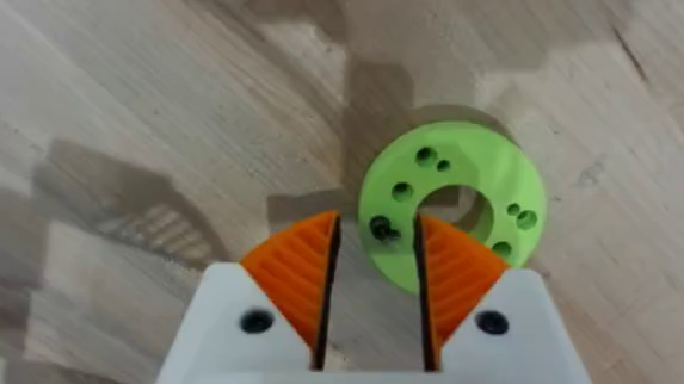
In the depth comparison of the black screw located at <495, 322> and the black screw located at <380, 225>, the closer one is the black screw located at <495, 322>.
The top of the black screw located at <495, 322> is 5 inches above the tabletop.
